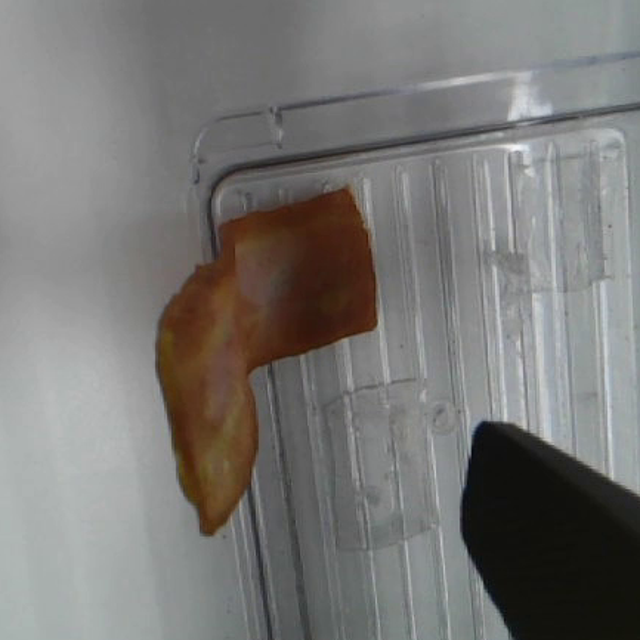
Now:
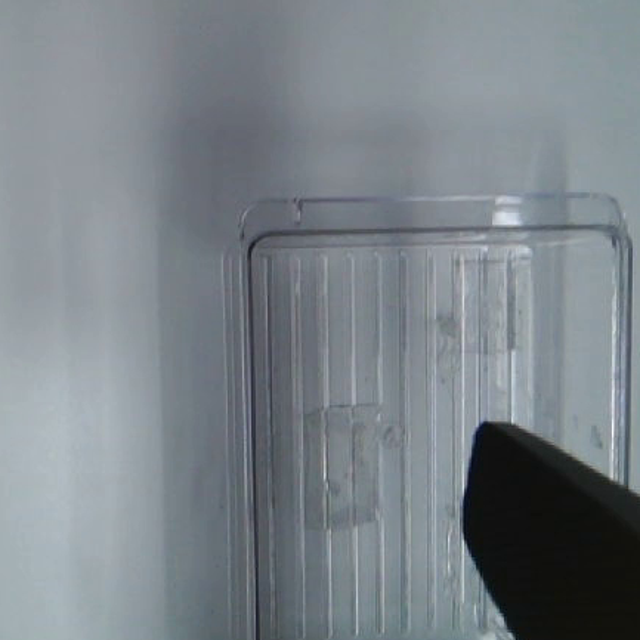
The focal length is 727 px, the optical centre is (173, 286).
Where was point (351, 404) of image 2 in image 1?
[383, 382]
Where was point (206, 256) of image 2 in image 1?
[158, 205]
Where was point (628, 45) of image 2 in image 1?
out of view
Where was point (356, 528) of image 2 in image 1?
[406, 542]
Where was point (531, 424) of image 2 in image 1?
[631, 378]
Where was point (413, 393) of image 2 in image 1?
[467, 357]
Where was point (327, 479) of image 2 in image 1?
[361, 484]
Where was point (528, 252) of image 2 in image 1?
[617, 138]
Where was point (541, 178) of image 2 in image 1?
[628, 28]
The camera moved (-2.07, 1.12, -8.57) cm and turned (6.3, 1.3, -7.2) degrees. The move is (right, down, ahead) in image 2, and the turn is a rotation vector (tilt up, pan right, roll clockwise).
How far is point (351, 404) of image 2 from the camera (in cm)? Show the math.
Same point in image 1: (383, 382)
Lens distortion: small
Corrected for the turn = (383, 382) rotated by (-6.3, -1.3, 7.2) degrees = (351, 489)
Disparity in y = 489 - 404 = 85 px
Pixels from centre = 489 - 286 = 203 px
Depth = (focal length * move down - pixels from centre * move ahead) / disparity = (727 * 1.12 - 203 * (-8.57)) / 85 = (814.24 - (-1739.71)) / 85 = 2553.95 / 85 = 30.0 cm
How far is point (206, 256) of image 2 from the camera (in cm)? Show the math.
Same point in image 1: (158, 205)
Lens distortion: small
Corrected for the turn = (158, 205) rotated by (-6.3, -1.3, 7.2) degrees = (147, 283)
Disparity in x = 147 - 206 = -59 px
Pixels from centre = 147 - 173 = -26 px
Depth = (focal length * move right - pixels from centre * move ahead) / disparity = (727 * (-2.07) - (-26) * (-8.57)) / (-59) = (-1504.89 - 222.82) / (-59) = -1727.71 / (-59) = 29.3 cm
